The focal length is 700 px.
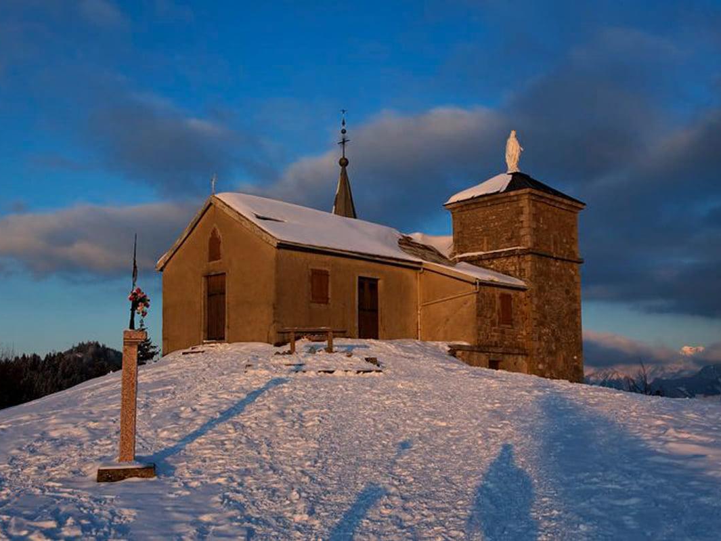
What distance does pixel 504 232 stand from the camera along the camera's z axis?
94.9 feet

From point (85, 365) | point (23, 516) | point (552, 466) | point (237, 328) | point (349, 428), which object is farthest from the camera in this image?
point (85, 365)

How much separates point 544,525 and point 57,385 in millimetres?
27032

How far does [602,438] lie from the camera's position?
1134cm

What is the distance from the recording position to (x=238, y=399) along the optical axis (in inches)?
540

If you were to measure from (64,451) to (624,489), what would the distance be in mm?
7870

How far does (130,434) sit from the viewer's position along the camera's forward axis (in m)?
9.71

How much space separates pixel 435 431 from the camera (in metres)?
11.8

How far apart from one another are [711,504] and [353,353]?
39.8 ft

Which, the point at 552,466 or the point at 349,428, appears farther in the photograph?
the point at 349,428

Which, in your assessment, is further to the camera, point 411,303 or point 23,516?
point 411,303

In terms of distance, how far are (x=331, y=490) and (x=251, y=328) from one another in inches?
507

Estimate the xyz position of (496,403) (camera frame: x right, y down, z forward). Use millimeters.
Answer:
(2739, 2685, 14173)

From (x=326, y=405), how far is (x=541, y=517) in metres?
6.25

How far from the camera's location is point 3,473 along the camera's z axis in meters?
9.38

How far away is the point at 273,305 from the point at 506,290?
9.90m

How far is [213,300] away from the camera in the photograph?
74.9 feet

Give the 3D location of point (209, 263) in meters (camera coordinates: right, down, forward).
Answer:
(-4.91, -0.24, 22.96)

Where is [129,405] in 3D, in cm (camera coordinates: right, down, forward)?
(-328, 193, 1004)

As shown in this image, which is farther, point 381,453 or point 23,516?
point 381,453

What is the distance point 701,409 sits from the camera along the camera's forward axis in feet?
46.4

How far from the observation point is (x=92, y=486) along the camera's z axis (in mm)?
8791

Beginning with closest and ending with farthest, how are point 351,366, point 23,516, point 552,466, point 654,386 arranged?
point 23,516, point 552,466, point 351,366, point 654,386
